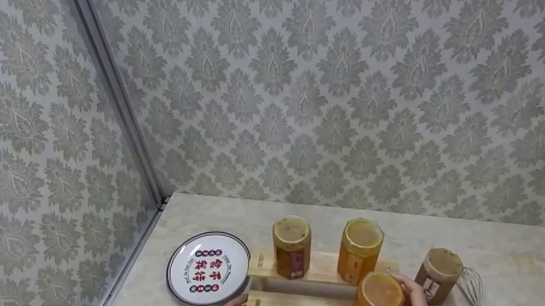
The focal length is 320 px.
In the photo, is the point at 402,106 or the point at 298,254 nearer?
the point at 298,254

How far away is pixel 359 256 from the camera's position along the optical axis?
0.539 m

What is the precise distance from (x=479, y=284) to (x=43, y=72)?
963mm

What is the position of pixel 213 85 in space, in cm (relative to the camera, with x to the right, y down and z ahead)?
(-13.2, -15.1, 72.3)

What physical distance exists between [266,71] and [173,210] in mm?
492

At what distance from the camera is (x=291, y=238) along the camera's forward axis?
0.543 metres

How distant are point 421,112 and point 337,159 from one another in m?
0.213

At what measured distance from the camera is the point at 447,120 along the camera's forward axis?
679mm

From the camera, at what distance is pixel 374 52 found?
24.28 inches

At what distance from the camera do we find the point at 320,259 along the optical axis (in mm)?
647

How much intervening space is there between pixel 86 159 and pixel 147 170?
0.220 metres

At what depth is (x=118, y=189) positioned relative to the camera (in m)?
0.810

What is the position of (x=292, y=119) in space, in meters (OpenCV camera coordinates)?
(0.045, -0.077, 0.739)

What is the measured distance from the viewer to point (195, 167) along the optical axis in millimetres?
892

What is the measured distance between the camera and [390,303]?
48.4 cm

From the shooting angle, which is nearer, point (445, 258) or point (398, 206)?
point (445, 258)

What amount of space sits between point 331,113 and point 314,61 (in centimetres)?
12.5

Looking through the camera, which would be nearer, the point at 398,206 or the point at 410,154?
the point at 410,154

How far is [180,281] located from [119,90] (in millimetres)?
467

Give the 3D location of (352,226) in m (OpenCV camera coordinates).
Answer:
(0.140, 0.128, 0.556)

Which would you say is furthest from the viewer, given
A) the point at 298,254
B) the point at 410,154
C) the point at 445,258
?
the point at 410,154

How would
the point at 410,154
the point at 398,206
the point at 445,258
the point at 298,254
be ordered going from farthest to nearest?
the point at 398,206 > the point at 410,154 > the point at 445,258 > the point at 298,254

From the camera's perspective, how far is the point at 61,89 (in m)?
0.620
